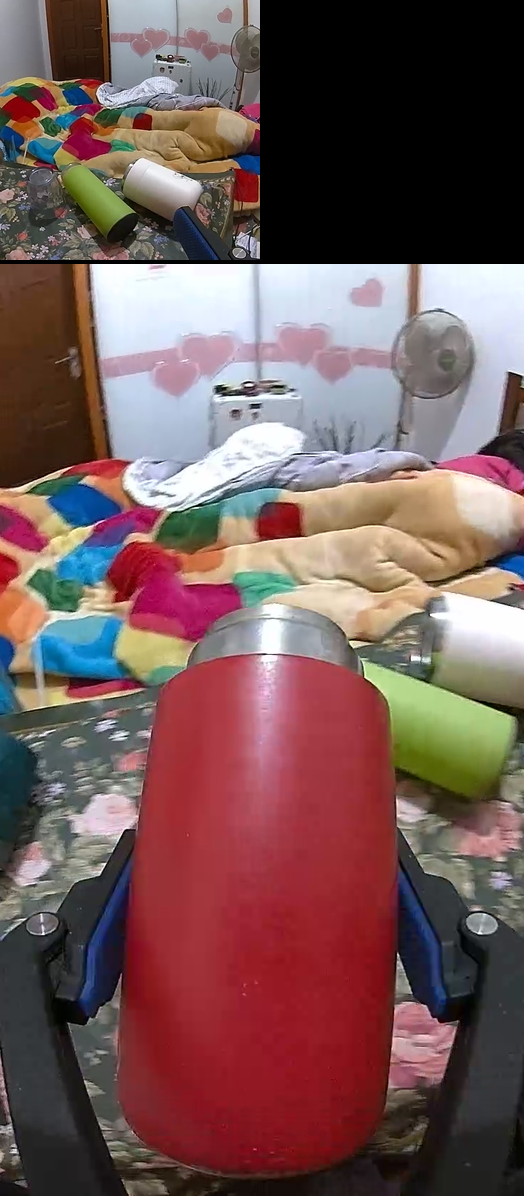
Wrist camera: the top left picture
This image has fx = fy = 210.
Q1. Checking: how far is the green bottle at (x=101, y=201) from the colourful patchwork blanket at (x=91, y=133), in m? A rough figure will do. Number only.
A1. 0.5

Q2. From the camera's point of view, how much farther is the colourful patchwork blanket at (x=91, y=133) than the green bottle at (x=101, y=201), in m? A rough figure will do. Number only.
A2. 0.5

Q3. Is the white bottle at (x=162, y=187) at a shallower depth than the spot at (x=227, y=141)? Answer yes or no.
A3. Yes

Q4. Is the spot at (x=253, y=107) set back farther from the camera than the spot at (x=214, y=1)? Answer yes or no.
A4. No

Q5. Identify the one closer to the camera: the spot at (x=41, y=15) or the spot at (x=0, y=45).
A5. spot at (x=0, y=45)

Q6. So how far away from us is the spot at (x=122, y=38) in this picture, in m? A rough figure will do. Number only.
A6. 2.1

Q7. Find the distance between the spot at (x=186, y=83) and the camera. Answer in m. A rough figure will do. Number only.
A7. 1.9

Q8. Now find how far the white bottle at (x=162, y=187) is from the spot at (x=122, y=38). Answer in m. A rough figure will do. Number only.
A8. 2.0

